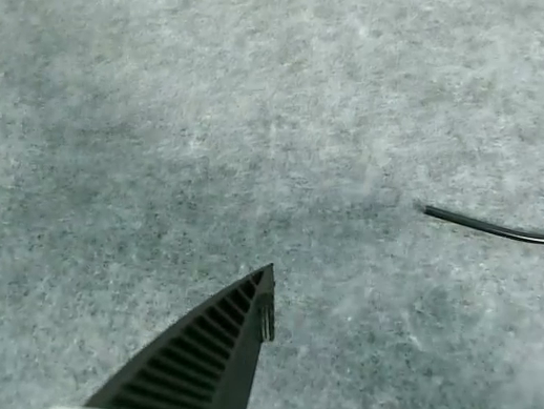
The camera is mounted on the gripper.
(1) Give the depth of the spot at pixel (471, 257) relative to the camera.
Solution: Close to 166 millimeters.
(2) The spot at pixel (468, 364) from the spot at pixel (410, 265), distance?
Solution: It's about 39 millimeters.
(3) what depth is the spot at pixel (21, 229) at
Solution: Its depth is about 189 millimeters.
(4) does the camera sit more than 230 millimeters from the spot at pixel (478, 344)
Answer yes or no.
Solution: no
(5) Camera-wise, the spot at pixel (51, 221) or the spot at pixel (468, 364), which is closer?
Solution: The spot at pixel (468, 364) is closer.
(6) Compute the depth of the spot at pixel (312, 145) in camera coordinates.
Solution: 179 millimeters from the camera.
